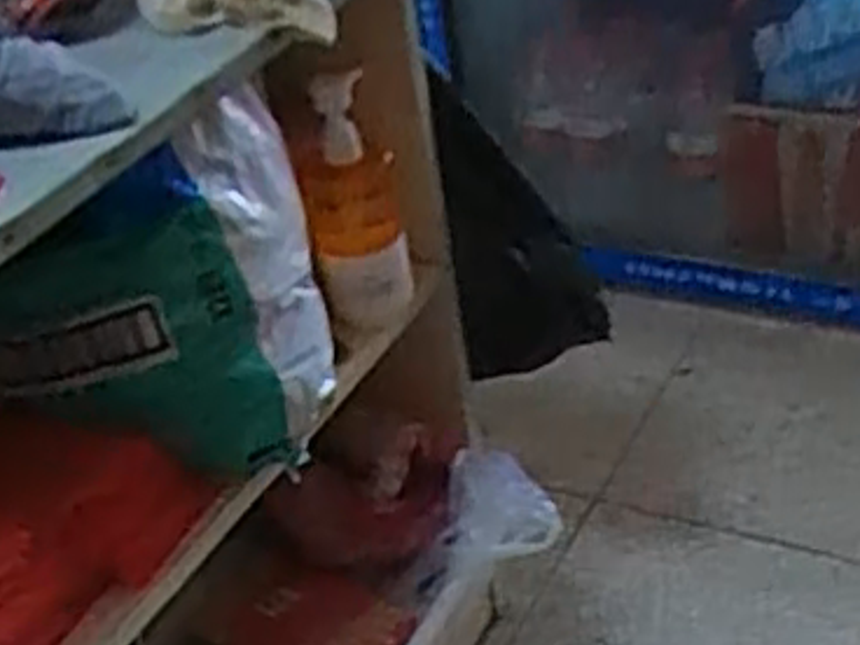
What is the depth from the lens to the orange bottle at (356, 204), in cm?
111.1
